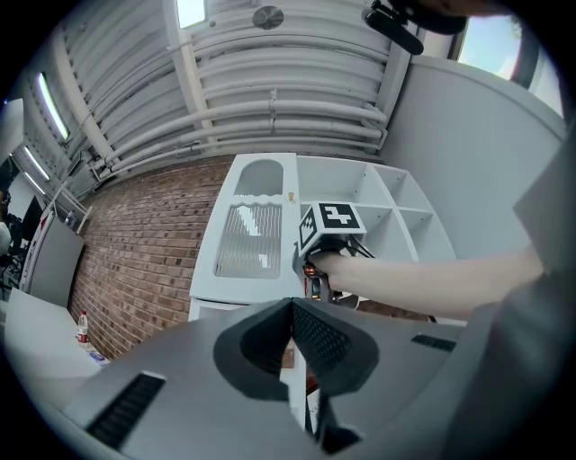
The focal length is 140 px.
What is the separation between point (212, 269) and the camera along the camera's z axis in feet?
1.09

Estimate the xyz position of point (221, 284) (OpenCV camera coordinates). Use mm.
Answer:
(-172, 137, 312)

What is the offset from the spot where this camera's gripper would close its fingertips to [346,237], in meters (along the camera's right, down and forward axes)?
(0.071, -0.043, 0.073)

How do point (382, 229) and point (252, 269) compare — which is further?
point (382, 229)

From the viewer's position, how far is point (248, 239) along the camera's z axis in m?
0.39

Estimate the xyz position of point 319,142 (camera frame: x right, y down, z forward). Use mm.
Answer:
(290, -844, 1149)

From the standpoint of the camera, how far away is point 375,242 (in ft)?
1.93

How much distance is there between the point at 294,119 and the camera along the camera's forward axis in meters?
1.13

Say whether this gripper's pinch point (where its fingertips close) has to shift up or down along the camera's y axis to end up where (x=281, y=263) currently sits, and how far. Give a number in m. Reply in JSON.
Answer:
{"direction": "down", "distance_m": 0.031}

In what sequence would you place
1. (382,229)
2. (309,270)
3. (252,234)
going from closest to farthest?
(309,270) → (252,234) → (382,229)

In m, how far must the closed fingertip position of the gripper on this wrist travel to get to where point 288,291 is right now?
0.21

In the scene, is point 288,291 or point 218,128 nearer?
point 288,291

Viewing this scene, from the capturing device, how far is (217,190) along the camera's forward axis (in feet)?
3.13

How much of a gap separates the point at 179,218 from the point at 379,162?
75.80 inches

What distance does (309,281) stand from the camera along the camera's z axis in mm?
218

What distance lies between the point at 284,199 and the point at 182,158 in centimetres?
162.8

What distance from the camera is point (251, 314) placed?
0.08 meters

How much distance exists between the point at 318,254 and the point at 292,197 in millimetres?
276

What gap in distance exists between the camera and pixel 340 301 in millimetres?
197

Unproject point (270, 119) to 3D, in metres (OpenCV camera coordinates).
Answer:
(-0.159, -0.928, 0.947)

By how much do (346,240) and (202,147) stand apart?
5.055 feet

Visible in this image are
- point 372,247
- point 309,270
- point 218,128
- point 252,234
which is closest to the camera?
point 309,270

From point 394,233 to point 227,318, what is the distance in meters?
0.60

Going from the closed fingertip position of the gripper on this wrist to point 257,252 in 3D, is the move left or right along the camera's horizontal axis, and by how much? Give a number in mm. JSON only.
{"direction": "left", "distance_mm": 95}

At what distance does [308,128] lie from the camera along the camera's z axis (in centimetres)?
99.1

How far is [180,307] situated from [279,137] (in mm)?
1444

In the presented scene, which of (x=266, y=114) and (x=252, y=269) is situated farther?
(x=266, y=114)
